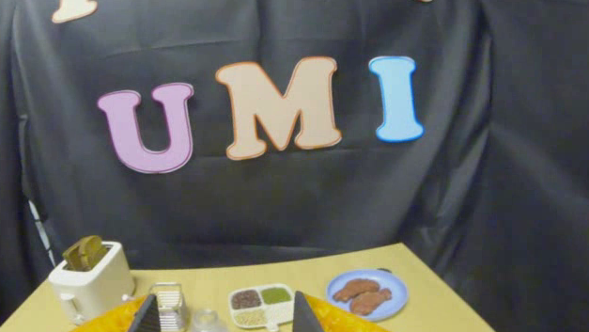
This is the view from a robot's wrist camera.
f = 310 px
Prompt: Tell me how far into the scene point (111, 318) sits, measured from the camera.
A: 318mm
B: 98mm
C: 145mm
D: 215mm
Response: B: 98mm

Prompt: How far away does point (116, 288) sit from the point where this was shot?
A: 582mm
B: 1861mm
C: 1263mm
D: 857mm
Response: A: 582mm

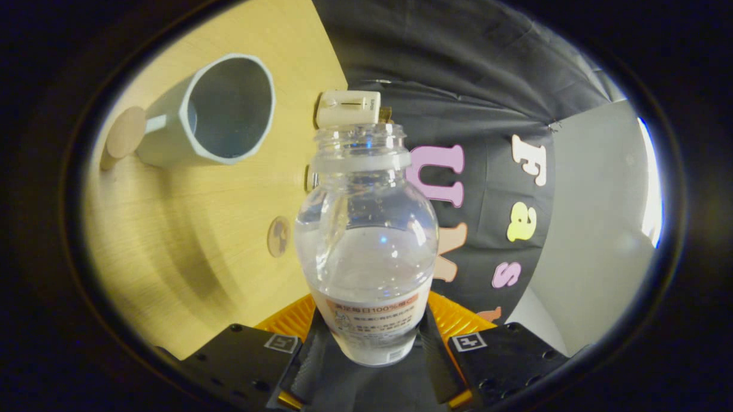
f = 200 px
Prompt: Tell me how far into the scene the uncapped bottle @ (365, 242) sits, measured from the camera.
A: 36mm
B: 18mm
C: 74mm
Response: C: 74mm

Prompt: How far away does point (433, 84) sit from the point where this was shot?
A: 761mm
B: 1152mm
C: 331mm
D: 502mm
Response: A: 761mm

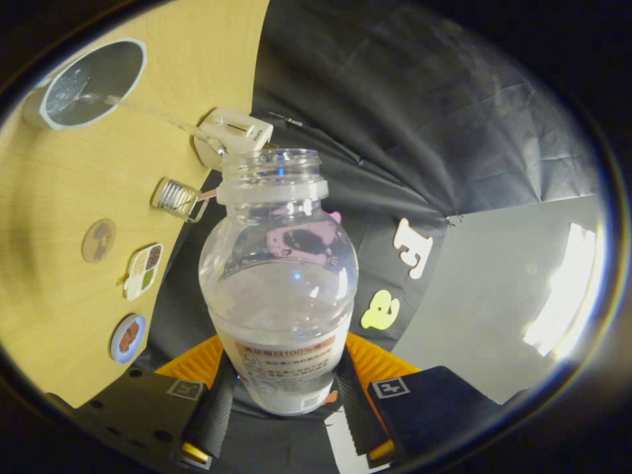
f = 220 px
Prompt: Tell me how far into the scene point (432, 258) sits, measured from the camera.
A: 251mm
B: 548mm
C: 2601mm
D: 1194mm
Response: D: 1194mm

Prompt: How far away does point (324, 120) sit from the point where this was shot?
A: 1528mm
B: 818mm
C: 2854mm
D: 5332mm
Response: B: 818mm

